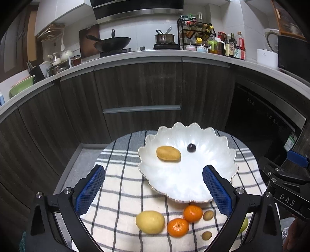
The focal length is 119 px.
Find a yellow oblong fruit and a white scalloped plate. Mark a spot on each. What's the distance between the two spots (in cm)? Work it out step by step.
Yellow oblong fruit: at (168, 153), depth ≈ 34.9 cm
White scalloped plate: at (194, 174), depth ≈ 31.6 cm
Gap across the image ≈ 9.3 cm
Depth gap = 34.9 - 31.6 = 3.3 cm
Straight-line distance = sqrt(gap across the image^2 + depth gap^2) = sqrt(9.3^2 + 3.3^2) = 9.9 cm
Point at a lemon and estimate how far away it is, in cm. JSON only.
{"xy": [150, 222], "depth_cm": 18.3}
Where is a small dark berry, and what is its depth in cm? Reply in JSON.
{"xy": [191, 147], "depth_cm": 38.0}
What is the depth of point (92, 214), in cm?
22.4
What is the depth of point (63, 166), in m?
0.777
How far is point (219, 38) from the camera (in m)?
0.707
